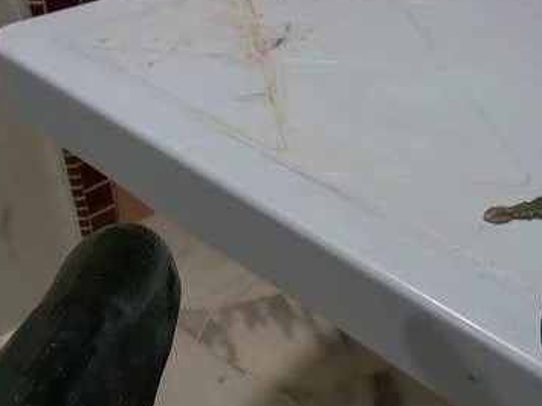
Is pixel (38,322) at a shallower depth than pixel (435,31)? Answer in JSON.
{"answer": true}
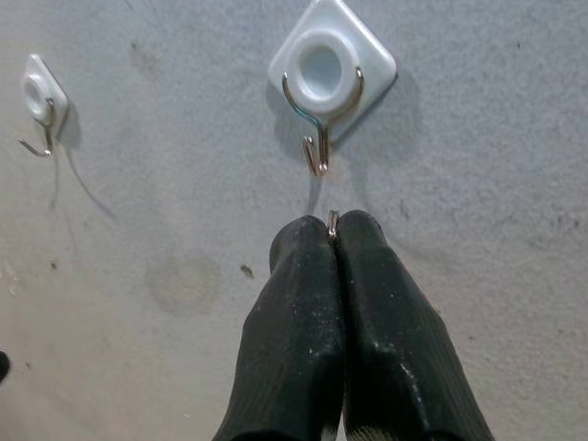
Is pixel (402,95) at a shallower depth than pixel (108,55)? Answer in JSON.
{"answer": true}
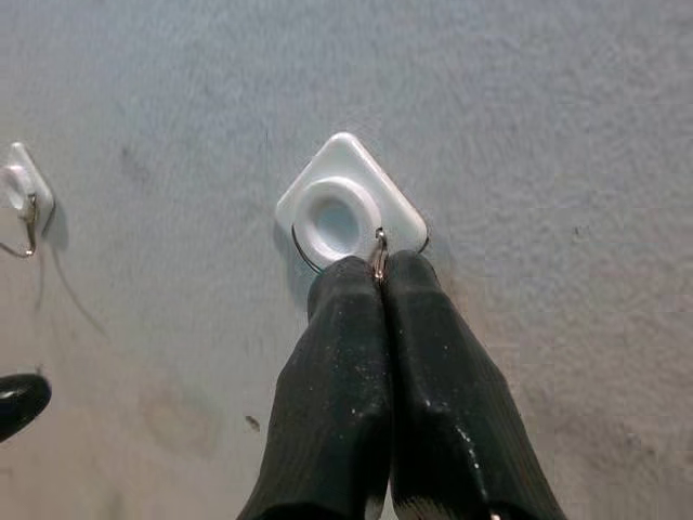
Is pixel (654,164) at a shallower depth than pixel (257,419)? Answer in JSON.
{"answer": true}
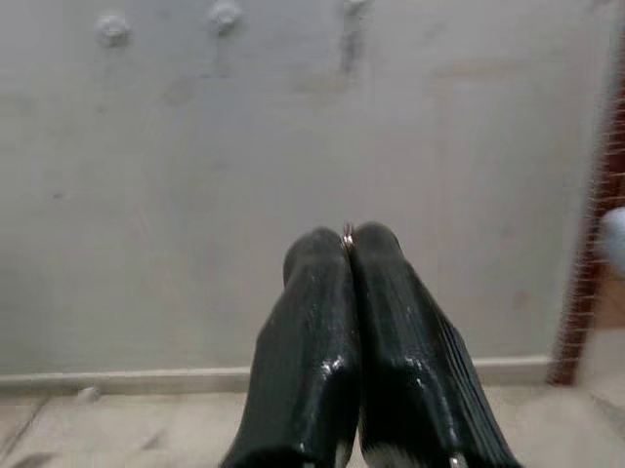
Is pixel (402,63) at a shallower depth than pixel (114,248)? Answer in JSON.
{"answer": true}
